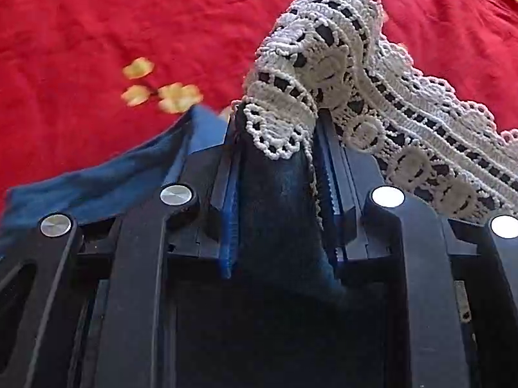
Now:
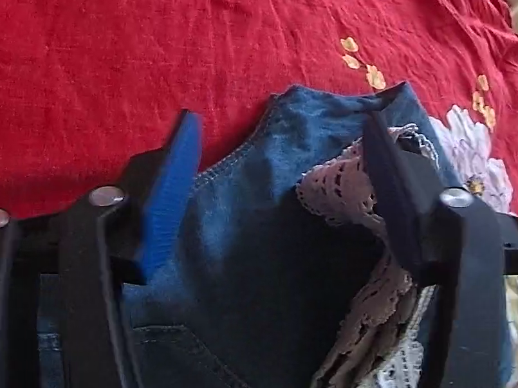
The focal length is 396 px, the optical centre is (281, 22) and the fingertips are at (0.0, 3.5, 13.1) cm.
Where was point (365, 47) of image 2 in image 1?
[162, 60]
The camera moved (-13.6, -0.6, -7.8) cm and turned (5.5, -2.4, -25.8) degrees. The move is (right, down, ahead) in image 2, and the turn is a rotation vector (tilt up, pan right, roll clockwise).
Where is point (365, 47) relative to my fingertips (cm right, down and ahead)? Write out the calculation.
In image 1: (162, 60)
Lens distortion: small
Without the rotation = (162, 60) rotated by (-5.5, 2.4, 25.8) degrees = (166, 45)
Disparity in x = 166 - 365 = -199 px
Pixels from centre = 166 - 281 = -115 px
Depth = (focal length * move right - pixels from centre * move ahead) / disparity = (396 * (-13.6) - (-115) * (-7.8)) / (-199) = (-5385.6 - 897) / (-199) = -6282.6 / (-199) = 31.6 cm
Right of the camera = (x - centre x) * depth / focal length = (365 - 281) * 31.6 / 396 = 6.7 cm
Down from the camera = (y - centre y) * depth / focal length = (47 - 22) * 31.6 / 396 = 2.0 cm
Offset = (right, down, depth) - fingertips = (6.7, 2.0, 31.6) - (0.0, 3.5, 13.1) = (6.7, -1.5, 18.5) cm
Would the fingertips close on that exact spot? no
